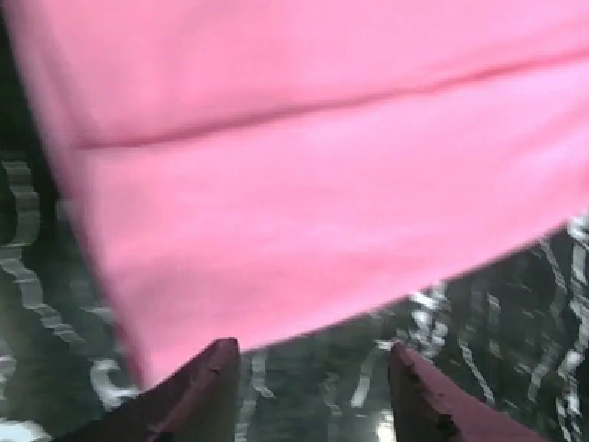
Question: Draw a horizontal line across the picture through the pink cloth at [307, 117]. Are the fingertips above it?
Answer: no

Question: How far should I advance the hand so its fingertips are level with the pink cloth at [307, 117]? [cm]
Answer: 13.8 cm

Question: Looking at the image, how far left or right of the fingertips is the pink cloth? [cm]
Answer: left by 0.5 cm

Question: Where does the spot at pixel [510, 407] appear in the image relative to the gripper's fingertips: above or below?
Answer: below

